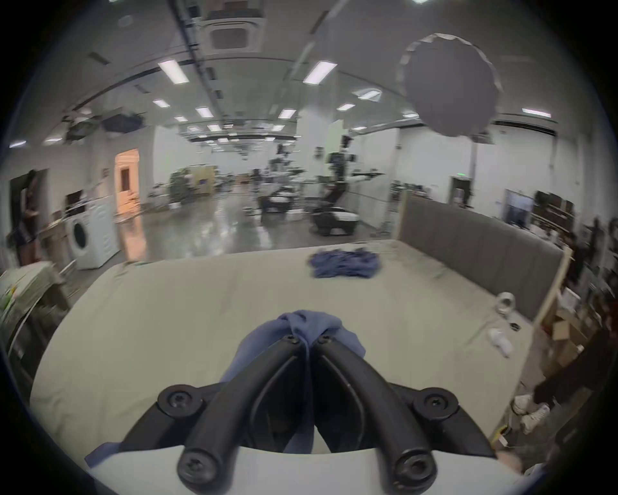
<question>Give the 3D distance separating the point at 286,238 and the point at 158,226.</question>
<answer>Straight line: 309.4 cm.</answer>
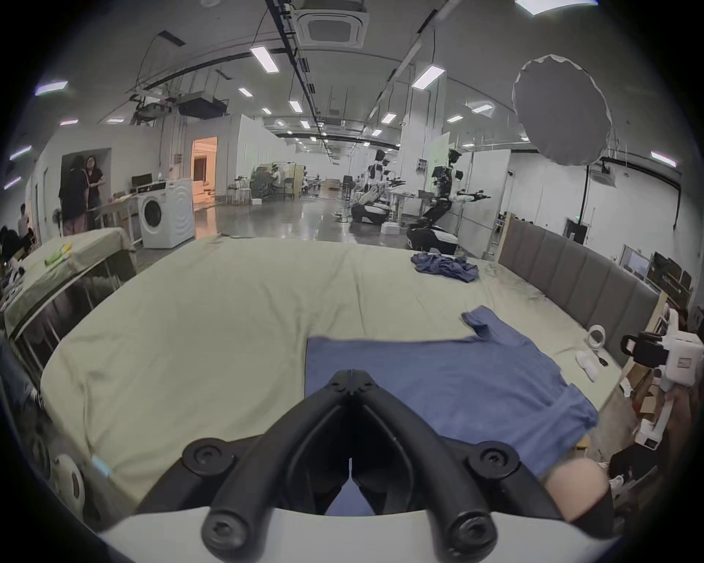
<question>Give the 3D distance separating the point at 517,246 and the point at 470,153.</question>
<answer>Straight line: 296.1 cm.</answer>
